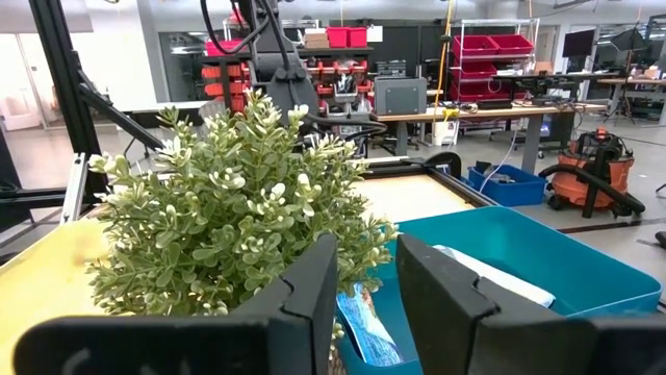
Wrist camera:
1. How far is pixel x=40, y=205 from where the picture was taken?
It's about 67.7 centimetres away.
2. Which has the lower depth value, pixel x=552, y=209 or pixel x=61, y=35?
Pixel x=61, y=35 is nearer the lens.
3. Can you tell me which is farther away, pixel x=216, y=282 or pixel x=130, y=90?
The farther one is pixel x=130, y=90.
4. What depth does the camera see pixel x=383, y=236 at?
Looks like 20.8 centimetres.
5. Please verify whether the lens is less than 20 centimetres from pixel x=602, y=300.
nope
